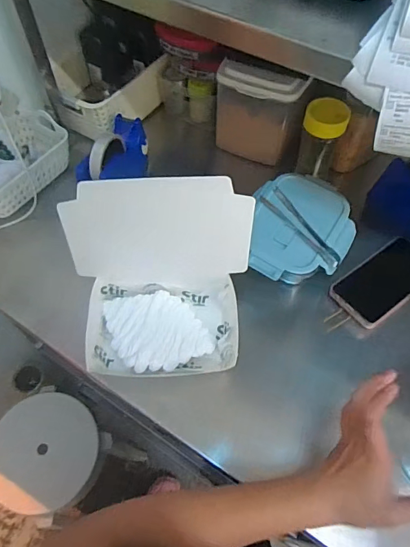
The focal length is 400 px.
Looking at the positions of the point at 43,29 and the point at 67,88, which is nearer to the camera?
the point at 43,29

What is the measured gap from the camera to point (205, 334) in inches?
21.41

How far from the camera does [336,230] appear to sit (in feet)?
1.920

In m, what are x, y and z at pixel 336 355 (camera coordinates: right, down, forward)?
(0.190, 0.118, 0.590)

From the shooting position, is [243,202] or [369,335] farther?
[369,335]

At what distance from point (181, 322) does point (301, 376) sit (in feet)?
0.639

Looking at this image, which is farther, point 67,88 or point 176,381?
point 67,88

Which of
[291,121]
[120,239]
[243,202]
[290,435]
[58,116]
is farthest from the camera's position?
[58,116]

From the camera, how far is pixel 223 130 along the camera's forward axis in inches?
28.16

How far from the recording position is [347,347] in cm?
59.0

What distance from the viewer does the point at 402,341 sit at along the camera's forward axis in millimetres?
595

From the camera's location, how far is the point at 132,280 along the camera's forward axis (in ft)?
1.859

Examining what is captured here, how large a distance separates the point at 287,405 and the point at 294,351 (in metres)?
0.076

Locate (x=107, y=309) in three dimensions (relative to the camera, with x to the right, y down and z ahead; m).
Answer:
(-0.134, 0.050, 0.547)

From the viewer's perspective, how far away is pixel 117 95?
684 millimetres

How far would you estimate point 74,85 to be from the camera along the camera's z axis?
777 mm

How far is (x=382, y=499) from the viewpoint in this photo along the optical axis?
1.180 feet

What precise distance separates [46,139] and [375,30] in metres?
0.622

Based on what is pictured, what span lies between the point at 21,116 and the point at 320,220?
0.545 metres

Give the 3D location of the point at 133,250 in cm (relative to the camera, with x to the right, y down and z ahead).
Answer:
(-9.7, -3.1, 53.7)

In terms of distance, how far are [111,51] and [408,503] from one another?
2.698 ft

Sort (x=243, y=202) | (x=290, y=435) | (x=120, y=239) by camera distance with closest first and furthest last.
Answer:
(x=243, y=202) < (x=120, y=239) < (x=290, y=435)

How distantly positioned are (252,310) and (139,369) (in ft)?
0.642
